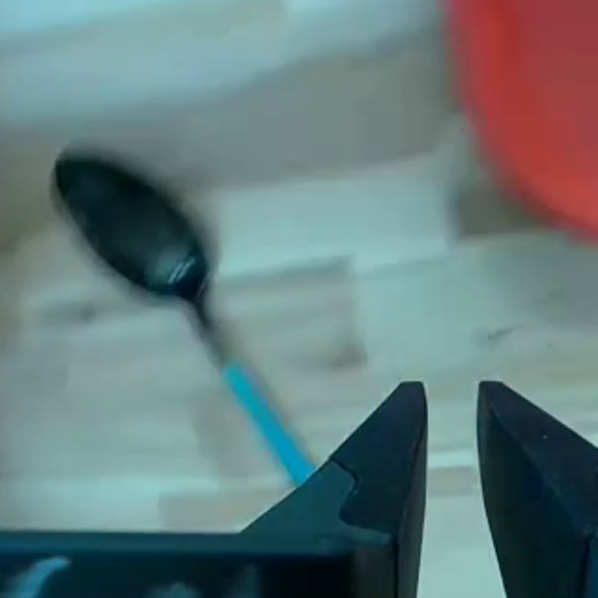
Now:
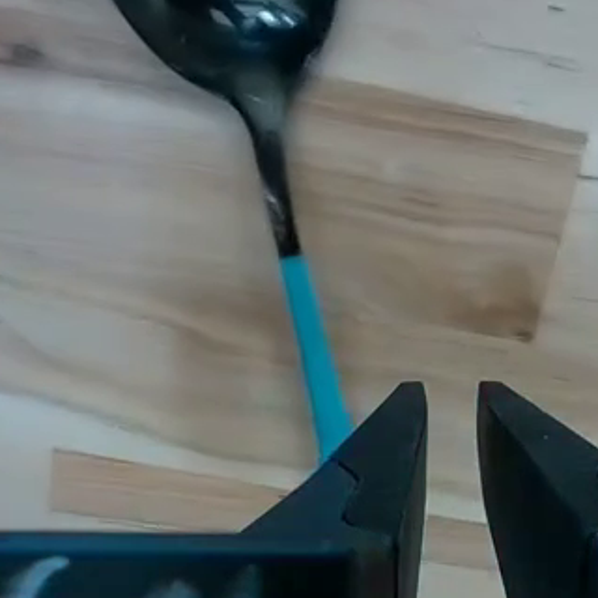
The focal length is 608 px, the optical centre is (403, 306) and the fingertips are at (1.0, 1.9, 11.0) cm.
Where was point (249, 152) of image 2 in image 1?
[191, 325]
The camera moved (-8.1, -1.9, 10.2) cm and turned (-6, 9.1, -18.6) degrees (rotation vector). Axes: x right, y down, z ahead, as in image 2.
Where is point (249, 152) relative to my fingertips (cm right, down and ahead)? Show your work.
In image 1: (191, 325)
Lens distortion: small
With the camera's turn undone = (191, 325) rotated by (6, -9.1, 18.6) degrees = (91, 171)
Disparity in x = 91 − 249 = -158 px
Pixels from centre = 91 − 403 = -312 px
Depth = (focal length × move right − pixels from centre × move ahead) / disparity = (608 × (-8.1) − (-312) × 10.2) / (-158) = (-4924.8 − (-3182.4)) / (-158) = -1742.4 / (-158) = 11.0 cm
Right of the camera = (x − centre x) × depth / focal length = (249 − 403) × 11.0 / 608 = -2.8 cm
Down from the camera = (y − centre y) × depth / focal length = (152 − 306) × 11.0 / 608 = -2.8 cm
Offset = (right, down, depth) − fingertips = (-2.8, -2.8, 11.0) − (1.0, 1.9, 11.0) = (-3.8, -4.7, 0.0) cm
Between the fingers? no
